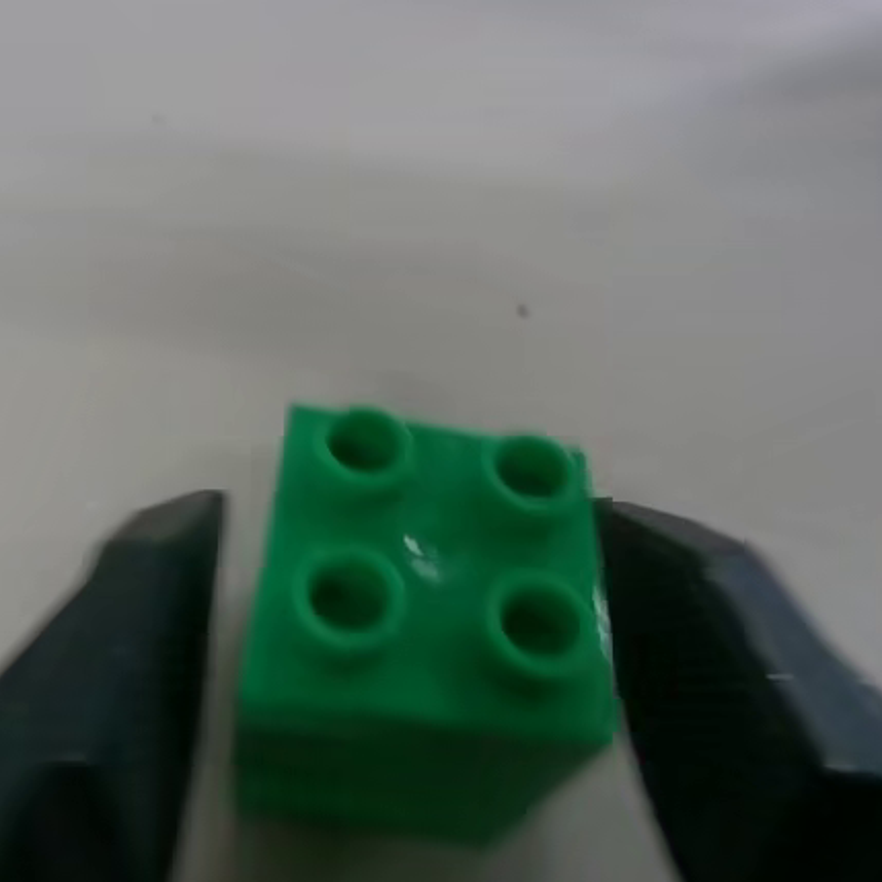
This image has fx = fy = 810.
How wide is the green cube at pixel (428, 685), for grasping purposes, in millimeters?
34 millimeters
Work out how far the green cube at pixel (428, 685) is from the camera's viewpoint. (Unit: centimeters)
7.3 centimeters
